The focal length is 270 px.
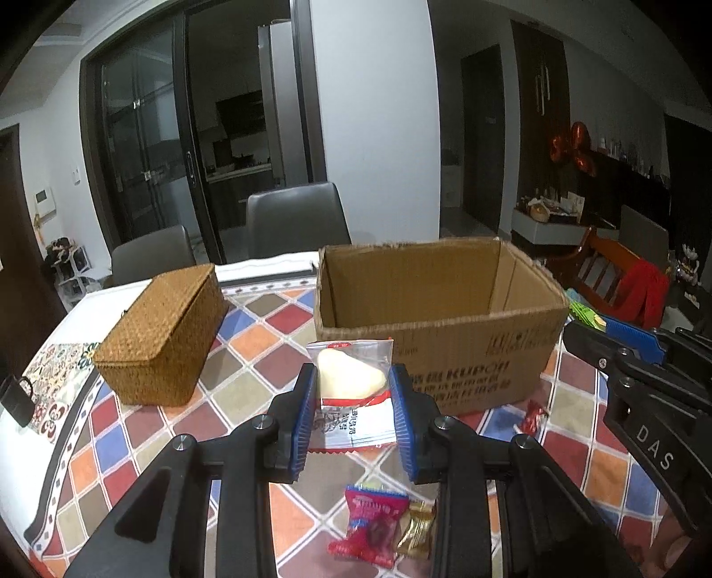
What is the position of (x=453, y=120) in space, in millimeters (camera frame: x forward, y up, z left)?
(2805, 2359, -1302)

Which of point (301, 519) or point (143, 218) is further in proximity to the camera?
point (143, 218)

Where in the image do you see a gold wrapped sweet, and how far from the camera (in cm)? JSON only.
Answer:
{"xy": [418, 529], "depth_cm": 17.4}

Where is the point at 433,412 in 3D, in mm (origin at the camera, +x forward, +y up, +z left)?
(85, -38, -27)

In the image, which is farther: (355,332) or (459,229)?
(459,229)

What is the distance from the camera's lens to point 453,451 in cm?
6.3

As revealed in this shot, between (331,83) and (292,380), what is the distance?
1300mm

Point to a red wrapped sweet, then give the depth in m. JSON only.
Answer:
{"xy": [371, 524], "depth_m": 0.171}

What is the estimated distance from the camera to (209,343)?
40.5cm

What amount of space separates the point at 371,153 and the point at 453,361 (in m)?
1.269

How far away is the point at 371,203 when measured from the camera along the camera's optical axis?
4.457 ft

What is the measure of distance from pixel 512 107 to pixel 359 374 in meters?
2.823

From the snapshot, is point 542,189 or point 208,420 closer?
point 208,420

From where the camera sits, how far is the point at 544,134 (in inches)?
65.43

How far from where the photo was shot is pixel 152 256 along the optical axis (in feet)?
2.380

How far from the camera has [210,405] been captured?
1.026 feet

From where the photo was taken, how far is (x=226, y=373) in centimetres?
36.1

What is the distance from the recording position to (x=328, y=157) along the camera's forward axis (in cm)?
120.3

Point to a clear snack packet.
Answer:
(351, 378)

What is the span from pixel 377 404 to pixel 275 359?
30.1 cm
